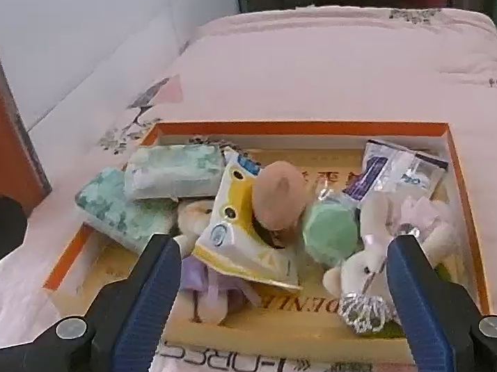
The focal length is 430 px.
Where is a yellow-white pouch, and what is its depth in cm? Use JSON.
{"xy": [236, 233], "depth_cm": 27.6}
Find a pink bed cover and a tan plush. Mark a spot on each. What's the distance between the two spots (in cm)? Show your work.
Pink bed cover: pixel (365, 66), depth: about 60.1 cm
Tan plush: pixel (281, 191), depth: about 29.1 cm
Gap across the image: about 17.6 cm
Depth gap = 60.1 - 29.1 = 31.0 cm
Total distance = sqrt(gap across the image^2 + depth gap^2) = sqrt(17.6^2 + 31.0^2) = 35.6 cm
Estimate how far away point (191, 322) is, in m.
0.238
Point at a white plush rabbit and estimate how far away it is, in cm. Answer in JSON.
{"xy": [365, 261], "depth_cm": 23.8}
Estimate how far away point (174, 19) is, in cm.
79.2
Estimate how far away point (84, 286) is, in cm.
29.8
